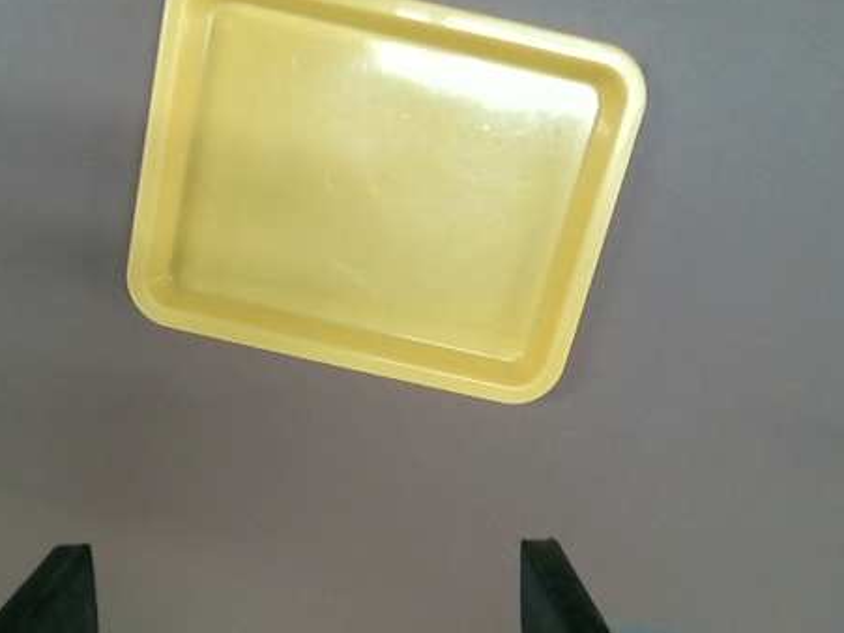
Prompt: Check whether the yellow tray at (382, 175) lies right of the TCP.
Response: yes

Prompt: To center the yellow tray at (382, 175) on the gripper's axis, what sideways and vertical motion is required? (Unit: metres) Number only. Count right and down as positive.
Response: (0.034, -0.102)

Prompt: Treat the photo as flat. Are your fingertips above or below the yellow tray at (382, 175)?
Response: below

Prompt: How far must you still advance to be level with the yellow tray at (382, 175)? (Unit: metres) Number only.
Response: 0.386

